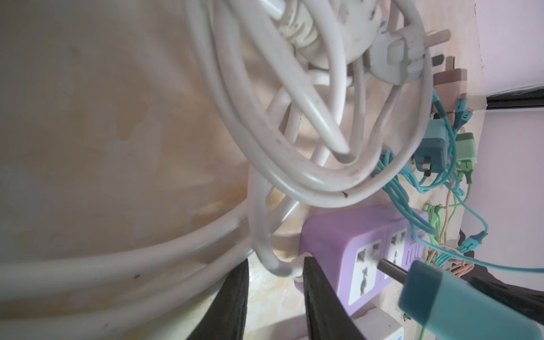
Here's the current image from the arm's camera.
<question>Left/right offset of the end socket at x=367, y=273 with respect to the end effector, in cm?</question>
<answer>right 6</answer>
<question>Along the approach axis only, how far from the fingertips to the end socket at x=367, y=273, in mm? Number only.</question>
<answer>18</answer>
